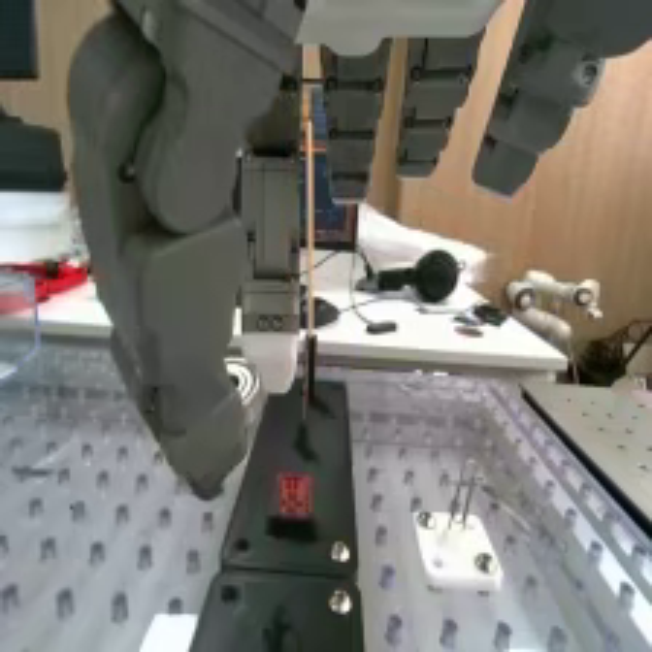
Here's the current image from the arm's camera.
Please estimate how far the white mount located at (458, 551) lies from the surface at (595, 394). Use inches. roughly 11.8 inches
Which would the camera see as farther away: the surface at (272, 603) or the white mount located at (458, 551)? The white mount located at (458, 551) is farther.
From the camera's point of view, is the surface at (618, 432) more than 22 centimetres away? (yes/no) yes
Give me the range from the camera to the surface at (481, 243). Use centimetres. The depth is 244.1 centimetres.
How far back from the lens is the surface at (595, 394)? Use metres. About 0.415 metres from the camera.
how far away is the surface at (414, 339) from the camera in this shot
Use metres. Maybe 0.736 metres.
